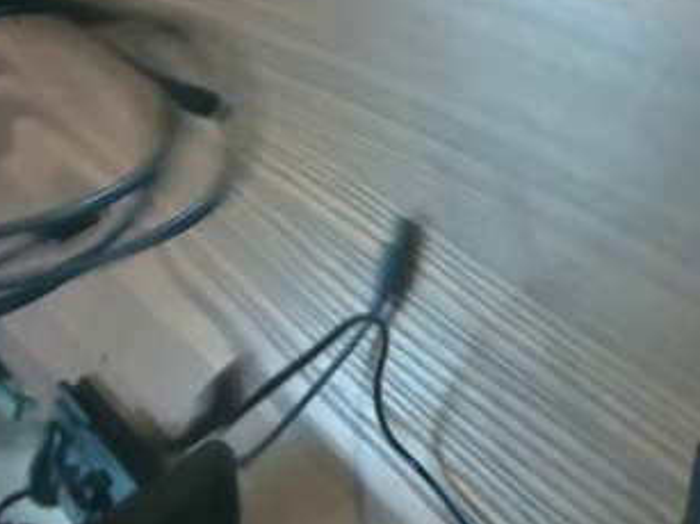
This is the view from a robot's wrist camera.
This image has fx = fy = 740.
Prompt: Range to the point at column 557, row 497?
Response: 311 mm

Prompt: What distance separates the point at column 58, row 83 from the point at column 509, row 128?
Response: 401 mm

Prompt: Which of these is closer to the viewer: the point at column 509, row 128 or the point at column 58, row 83?
Response: the point at column 509, row 128

Prompt: Give me the depth of the point at column 635, row 365.
Response: 284 mm

Prompt: Report the depth value at the point at column 21, row 76.
Response: 632 mm

Prompt: Give me the range from the camera to the point at column 242, row 290.
Response: 450 mm

Prompt: What's the range from the camera to the point at column 587, row 64?
Response: 294 mm

